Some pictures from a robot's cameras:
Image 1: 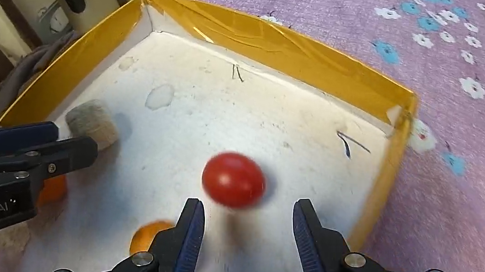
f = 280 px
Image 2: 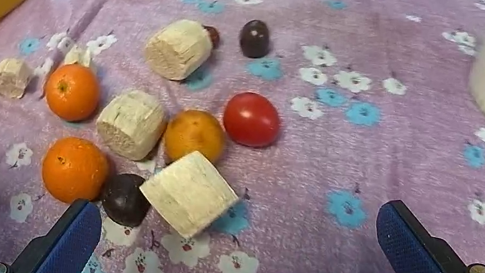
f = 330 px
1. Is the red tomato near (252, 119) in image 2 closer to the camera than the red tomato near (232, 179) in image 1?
No.
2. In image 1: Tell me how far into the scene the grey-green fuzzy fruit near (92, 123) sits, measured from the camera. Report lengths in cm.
15.8
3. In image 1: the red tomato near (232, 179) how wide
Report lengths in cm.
3.3
